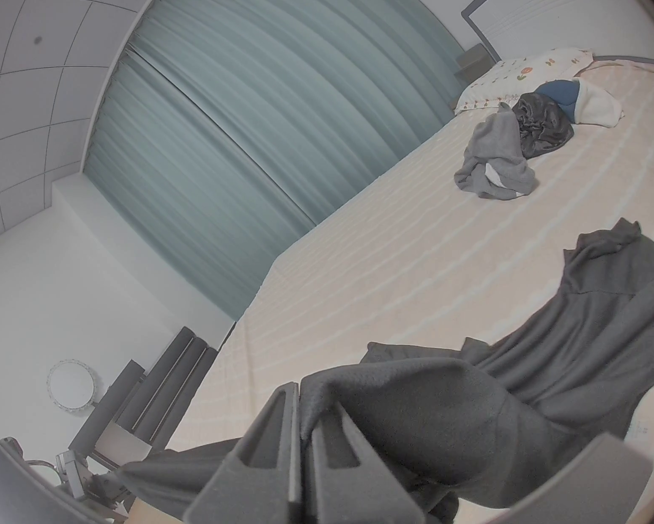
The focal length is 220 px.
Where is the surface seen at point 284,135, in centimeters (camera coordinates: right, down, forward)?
(-28.3, -90.4, 141.8)

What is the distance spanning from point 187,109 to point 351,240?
1.72 m

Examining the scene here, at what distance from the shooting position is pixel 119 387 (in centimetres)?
117.0

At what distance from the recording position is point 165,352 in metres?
1.70

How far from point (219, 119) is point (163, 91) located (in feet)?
2.09

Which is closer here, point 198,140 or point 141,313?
point 198,140

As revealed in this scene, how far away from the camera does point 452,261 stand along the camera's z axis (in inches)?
14.59

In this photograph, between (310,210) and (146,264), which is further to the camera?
(146,264)

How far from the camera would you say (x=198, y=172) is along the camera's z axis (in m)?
1.59

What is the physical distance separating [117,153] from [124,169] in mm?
194

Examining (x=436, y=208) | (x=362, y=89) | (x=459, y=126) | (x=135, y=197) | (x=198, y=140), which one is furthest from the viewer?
(x=135, y=197)

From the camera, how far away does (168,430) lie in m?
1.29

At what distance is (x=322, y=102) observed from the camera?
1.29 meters

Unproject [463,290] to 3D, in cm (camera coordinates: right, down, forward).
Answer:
(21.0, 4.2, 30.9)

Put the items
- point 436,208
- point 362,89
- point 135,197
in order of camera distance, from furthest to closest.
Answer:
1. point 135,197
2. point 362,89
3. point 436,208

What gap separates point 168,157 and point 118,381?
204.7cm

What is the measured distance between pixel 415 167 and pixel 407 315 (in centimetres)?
77.4

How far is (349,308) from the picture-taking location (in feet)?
1.59

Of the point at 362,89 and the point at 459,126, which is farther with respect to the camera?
the point at 362,89

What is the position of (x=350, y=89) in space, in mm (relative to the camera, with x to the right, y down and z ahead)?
(185, -1132, 1231)

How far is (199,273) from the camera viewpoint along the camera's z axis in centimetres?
217.4

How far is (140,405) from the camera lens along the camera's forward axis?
124.2cm

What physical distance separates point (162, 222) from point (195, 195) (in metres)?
0.60
